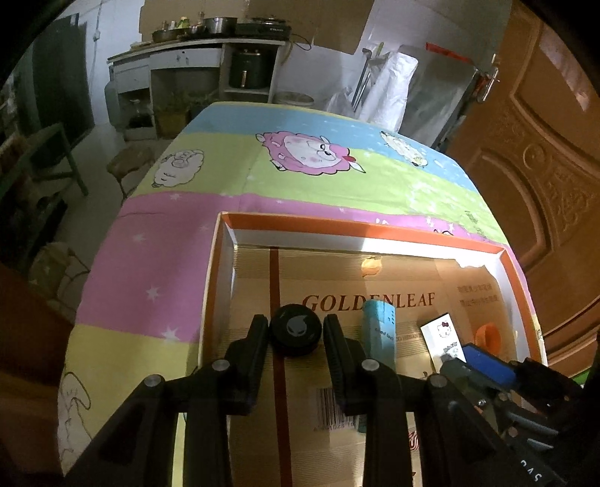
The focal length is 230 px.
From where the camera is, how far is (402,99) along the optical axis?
895 millimetres

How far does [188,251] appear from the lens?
15.1 cm

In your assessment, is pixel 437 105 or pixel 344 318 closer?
pixel 344 318

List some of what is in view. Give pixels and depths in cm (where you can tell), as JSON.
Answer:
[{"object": "brown panelled door", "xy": [544, 169]}, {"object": "round black lid-like puck", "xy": [296, 330], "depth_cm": 12.0}, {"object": "pastel cartoon-sheep cloth", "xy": [300, 176], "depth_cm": 22.4}, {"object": "kitchen counter", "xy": [195, 49]}]

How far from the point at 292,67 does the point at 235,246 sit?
1804 mm

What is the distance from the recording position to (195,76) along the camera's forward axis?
1051mm

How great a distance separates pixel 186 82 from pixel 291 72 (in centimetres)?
77.1

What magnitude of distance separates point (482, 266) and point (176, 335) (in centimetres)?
30.1

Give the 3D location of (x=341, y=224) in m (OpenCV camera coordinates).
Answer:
(0.029, -0.025, 0.150)

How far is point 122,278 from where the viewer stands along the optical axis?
0.418 feet

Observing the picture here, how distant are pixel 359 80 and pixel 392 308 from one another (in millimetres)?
1920

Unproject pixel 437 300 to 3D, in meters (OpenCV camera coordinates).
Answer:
(0.118, 0.032, 0.166)

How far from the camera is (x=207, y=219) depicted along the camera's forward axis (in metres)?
0.170

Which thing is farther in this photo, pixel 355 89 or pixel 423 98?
pixel 355 89

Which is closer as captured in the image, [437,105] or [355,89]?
[437,105]

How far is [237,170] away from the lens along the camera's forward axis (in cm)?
21.2

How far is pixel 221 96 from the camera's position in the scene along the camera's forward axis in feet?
3.760

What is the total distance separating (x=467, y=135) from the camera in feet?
2.096
